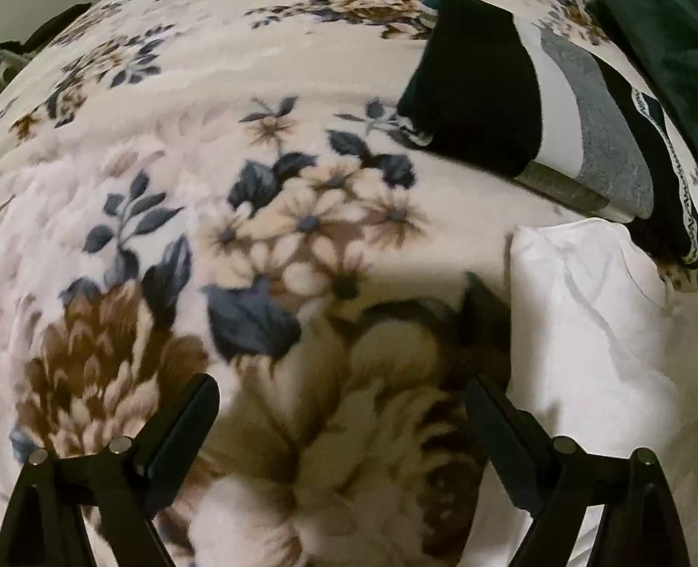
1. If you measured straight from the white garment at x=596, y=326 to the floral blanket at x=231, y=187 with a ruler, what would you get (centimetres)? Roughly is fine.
21 cm
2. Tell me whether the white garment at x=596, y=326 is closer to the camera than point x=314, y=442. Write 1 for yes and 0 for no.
0
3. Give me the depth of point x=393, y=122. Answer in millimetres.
179 mm
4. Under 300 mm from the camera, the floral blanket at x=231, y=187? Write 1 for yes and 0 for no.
1
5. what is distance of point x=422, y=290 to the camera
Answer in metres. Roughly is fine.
0.15 m
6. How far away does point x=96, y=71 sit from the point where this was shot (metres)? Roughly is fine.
0.21 m
